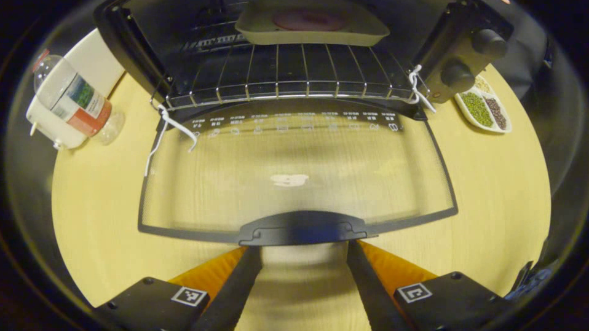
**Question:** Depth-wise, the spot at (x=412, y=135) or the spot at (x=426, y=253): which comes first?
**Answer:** the spot at (x=426, y=253)

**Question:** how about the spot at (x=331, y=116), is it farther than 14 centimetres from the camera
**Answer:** yes

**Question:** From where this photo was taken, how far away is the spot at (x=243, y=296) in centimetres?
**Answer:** 9.1 centimetres

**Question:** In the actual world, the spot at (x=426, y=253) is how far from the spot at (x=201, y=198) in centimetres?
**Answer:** 23.8 centimetres

